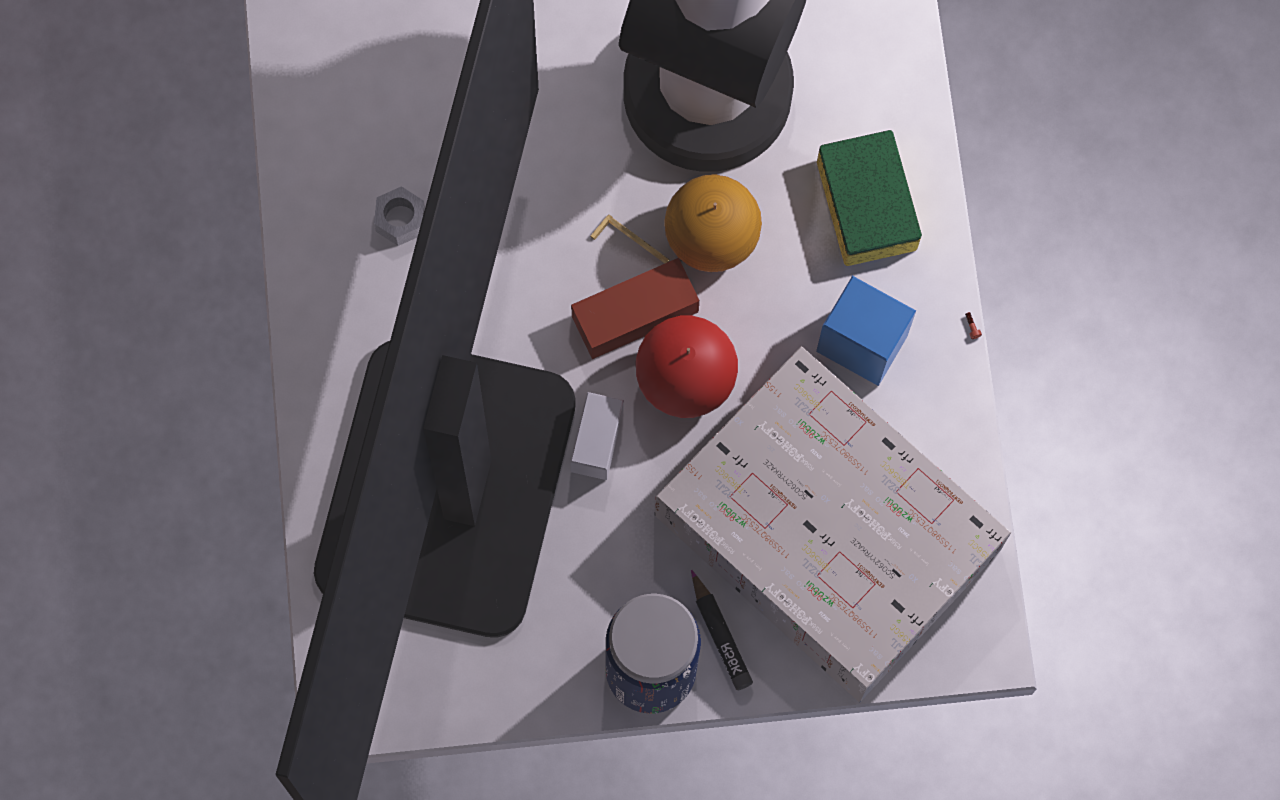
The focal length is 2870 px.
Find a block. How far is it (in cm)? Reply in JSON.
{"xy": [865, 330], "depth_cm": 224.4}
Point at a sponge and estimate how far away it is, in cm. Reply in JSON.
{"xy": [868, 197], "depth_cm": 231.4}
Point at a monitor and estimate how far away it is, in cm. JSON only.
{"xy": [430, 442], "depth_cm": 203.6}
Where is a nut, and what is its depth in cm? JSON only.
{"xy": [395, 201], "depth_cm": 233.2}
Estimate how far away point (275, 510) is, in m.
3.19
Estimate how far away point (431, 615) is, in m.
2.24
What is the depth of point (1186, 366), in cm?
325.3
